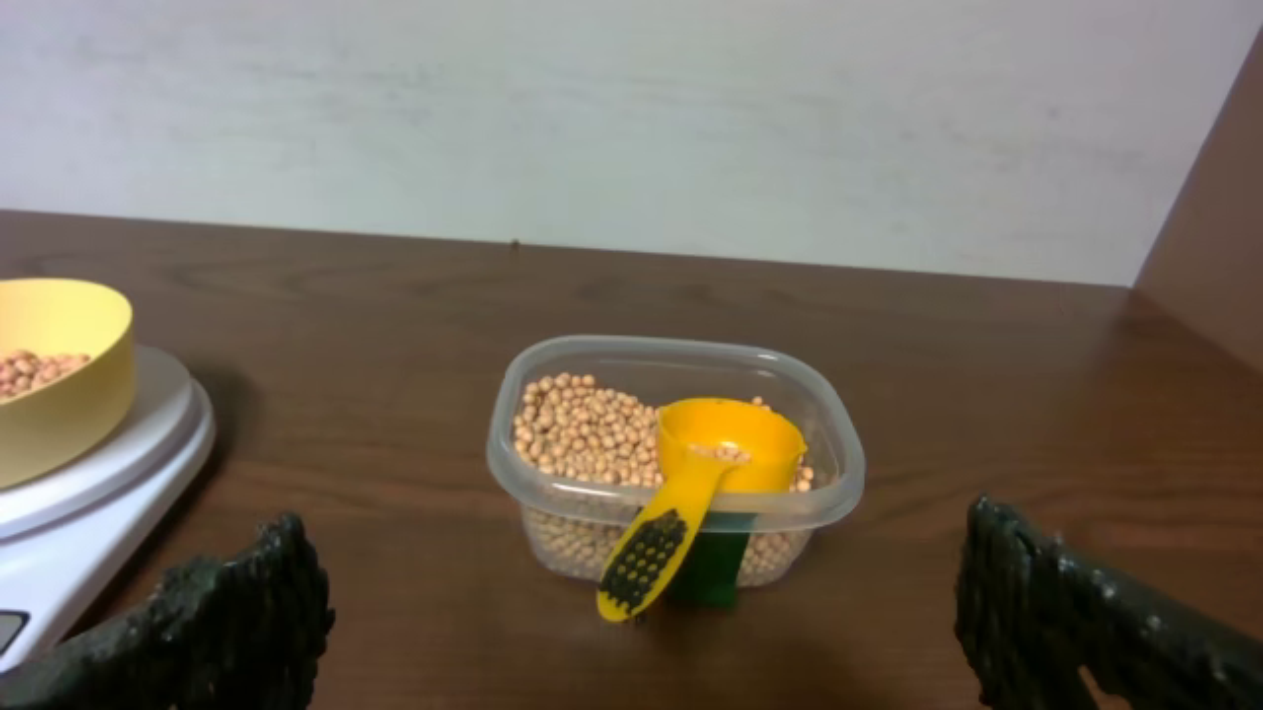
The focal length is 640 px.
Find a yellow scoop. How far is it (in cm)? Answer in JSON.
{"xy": [731, 444], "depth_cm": 30.8}
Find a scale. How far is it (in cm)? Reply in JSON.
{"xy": [81, 513], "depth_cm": 26.6}
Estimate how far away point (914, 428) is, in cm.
41.3
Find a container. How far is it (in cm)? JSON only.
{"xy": [668, 371], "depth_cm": 33.0}
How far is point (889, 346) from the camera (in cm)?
50.5
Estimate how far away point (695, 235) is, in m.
0.611
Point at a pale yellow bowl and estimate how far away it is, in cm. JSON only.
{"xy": [64, 316], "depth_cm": 30.8}
